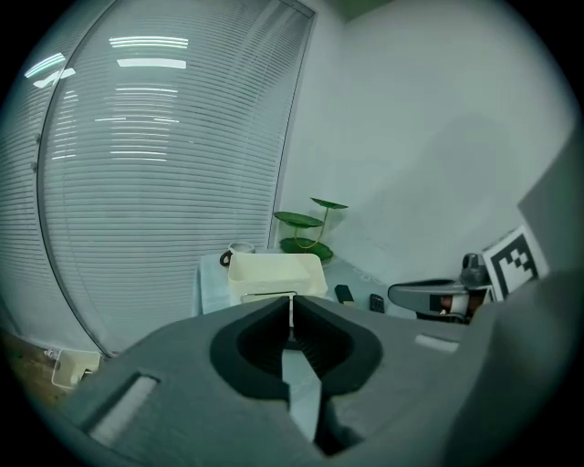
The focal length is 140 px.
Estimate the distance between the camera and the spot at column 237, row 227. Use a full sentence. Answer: In this image, the depth of the spot at column 237, row 227 is roughly 58.0 centimeters.
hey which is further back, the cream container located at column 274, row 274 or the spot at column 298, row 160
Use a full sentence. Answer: Comparing the spot at column 298, row 160 and the cream container located at column 274, row 274, the more distant object is the spot at column 298, row 160.
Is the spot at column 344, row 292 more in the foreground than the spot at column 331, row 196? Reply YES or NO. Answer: YES.
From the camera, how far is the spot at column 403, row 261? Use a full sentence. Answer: The depth of the spot at column 403, row 261 is 44.3 centimeters.
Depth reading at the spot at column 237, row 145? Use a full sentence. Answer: From where the picture was taken, the spot at column 237, row 145 is about 46.9 centimeters away.
